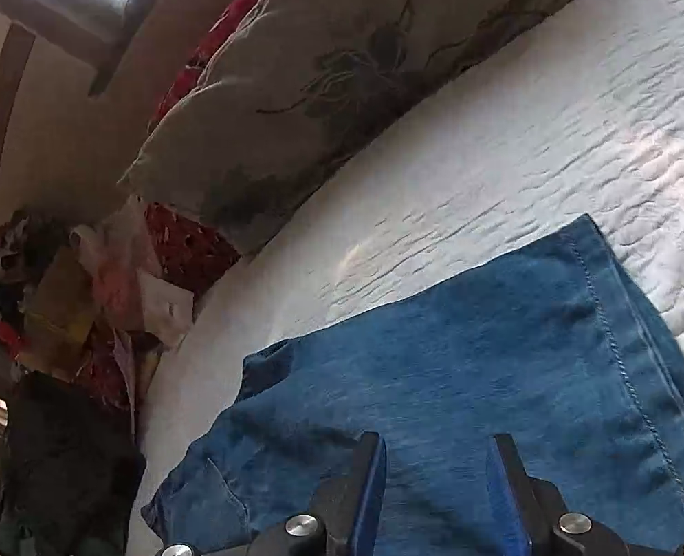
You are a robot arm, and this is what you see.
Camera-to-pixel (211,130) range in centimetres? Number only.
51.1
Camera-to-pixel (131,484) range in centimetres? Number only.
69.1
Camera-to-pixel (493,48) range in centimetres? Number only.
41.1
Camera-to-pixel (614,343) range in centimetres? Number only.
16.4
